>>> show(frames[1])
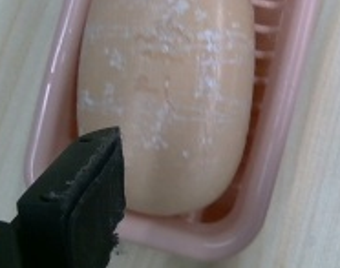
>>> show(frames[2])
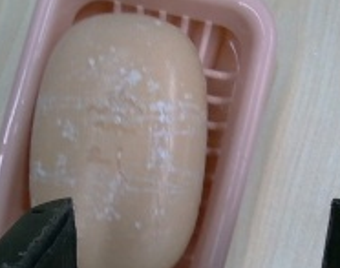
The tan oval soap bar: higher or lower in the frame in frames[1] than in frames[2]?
Higher
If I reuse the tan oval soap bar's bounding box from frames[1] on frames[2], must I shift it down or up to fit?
Down
